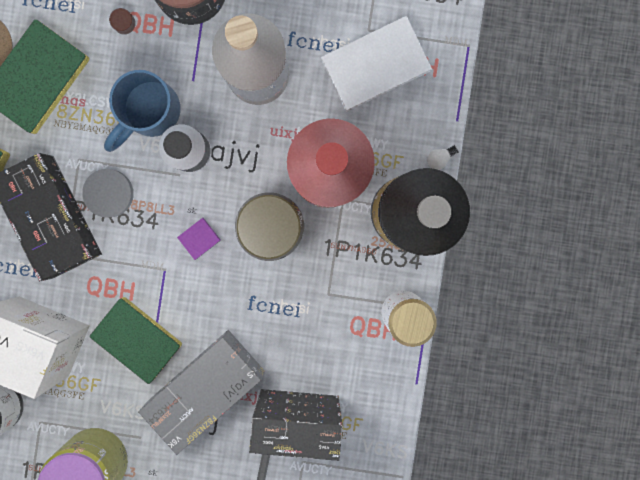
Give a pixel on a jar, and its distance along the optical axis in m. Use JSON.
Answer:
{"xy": [269, 226], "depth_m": 1.205}

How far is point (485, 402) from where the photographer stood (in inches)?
83.99

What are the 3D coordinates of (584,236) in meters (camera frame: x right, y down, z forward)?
(0.519, -0.007, 2.126)

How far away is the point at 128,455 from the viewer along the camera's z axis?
1.322 meters

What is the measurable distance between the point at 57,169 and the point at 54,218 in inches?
3.14

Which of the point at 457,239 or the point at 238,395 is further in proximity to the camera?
the point at 238,395

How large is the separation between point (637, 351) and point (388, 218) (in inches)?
48.00

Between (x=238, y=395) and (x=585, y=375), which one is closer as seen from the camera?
(x=238, y=395)

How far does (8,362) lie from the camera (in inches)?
45.43

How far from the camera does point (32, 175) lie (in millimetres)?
1244

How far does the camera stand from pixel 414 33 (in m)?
1.290

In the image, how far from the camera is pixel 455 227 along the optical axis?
3.471ft

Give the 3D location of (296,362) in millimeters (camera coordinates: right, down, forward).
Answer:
(-29, 149, 1320)

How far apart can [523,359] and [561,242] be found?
0.242 metres

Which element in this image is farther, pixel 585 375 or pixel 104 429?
pixel 585 375

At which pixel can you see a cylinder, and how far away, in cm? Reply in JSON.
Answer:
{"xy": [122, 21], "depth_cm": 128.3}

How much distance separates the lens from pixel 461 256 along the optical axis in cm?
212.6

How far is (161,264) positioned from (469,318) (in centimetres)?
95.5

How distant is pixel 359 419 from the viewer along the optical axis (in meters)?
1.322
